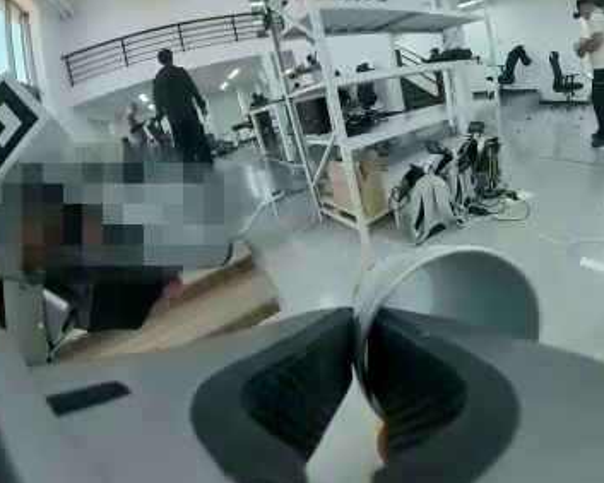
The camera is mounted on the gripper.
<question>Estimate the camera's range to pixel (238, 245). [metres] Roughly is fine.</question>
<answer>~1.71 metres.</answer>
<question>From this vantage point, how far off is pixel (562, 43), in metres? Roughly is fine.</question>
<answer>~2.36 metres.</answer>
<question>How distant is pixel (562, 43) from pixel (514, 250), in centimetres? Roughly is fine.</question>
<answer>~541 centimetres.</answer>
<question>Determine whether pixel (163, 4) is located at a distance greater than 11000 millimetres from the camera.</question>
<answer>No.</answer>
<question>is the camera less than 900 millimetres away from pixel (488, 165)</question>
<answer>No.</answer>
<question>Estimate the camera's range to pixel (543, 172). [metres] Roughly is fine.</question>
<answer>~1.55 metres.</answer>
